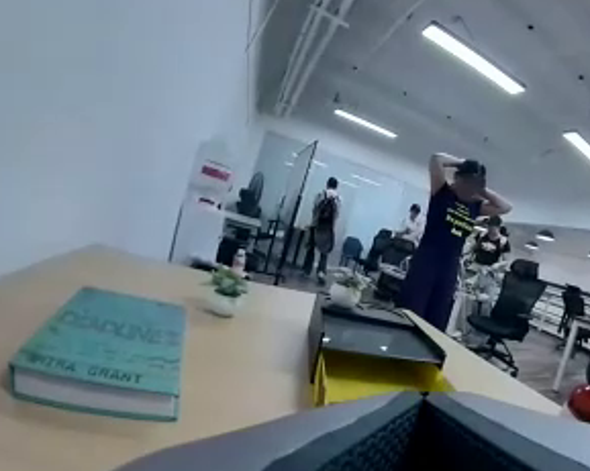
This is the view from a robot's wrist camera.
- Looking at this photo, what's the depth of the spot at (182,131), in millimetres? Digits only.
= 1729
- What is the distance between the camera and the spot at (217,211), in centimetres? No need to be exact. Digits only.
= 235
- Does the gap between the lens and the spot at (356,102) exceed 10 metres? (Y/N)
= N
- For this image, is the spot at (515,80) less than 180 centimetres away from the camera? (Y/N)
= N
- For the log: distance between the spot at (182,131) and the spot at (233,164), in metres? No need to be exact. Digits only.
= 0.66
